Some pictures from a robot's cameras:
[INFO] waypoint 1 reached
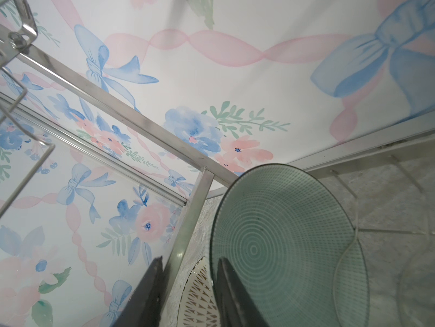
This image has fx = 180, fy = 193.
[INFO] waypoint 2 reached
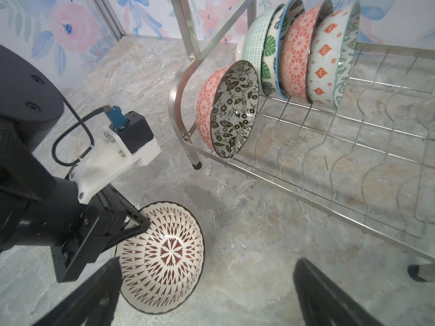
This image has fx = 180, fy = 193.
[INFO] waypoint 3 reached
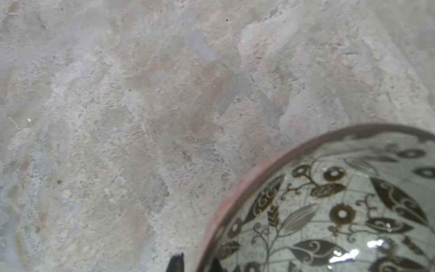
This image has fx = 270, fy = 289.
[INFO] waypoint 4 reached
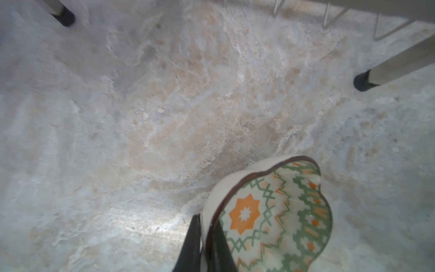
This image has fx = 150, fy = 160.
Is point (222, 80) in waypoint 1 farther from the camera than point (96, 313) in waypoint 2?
yep
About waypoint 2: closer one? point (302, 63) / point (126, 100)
point (302, 63)
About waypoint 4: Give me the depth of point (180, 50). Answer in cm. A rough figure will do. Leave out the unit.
16
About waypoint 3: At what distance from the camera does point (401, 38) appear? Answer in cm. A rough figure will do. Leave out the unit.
15
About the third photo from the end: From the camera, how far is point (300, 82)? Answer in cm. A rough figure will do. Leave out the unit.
24
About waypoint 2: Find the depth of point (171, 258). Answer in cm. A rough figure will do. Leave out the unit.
25
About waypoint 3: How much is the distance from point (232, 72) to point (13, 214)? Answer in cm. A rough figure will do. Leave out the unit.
15
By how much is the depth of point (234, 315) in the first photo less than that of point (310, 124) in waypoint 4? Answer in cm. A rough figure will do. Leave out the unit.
8
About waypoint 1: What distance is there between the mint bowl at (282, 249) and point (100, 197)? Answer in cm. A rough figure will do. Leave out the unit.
66
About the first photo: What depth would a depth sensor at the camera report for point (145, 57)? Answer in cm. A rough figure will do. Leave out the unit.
27
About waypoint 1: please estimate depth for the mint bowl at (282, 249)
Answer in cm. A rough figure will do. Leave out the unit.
15
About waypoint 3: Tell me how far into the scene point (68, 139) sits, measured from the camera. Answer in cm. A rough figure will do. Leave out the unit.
15
